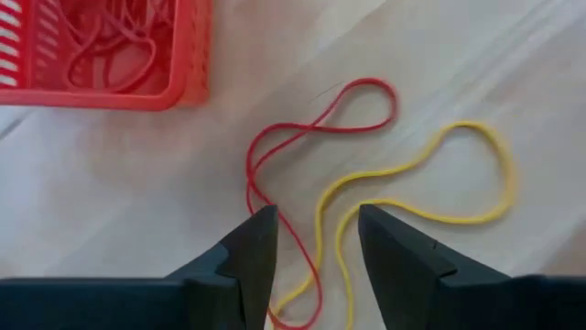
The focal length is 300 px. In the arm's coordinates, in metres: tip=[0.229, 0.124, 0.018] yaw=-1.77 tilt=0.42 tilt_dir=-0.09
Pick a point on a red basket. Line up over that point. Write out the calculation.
Red basket: pixel (37, 47)
Going straight down, the gripper lands at: (320, 212)
Offset right in the picture ~ -0.131 m
Offset up in the picture ~ 0.078 m
Picture right, in the arm's axes = (cos(yaw), sin(yaw)) = (cos(-1.77), sin(-1.77)) = (-0.198, -0.980)
Picture up, in the arm's axes = (-sin(yaw), cos(yaw)) = (0.980, -0.198)
Move = offset right * picture right + offset up * picture up = -0.131 * (-0.198, -0.980) + 0.078 * (0.980, -0.198) = (0.102, 0.113) m
New position = tip + move = (0.229, 0.124) + (0.102, 0.113) = (0.331, 0.237) m
Length of the move = sqrt(0.102**2 + 0.113**2) = 0.152 m
Already lined up (within 0.02 m)? 0.152 >= 0.02, so no
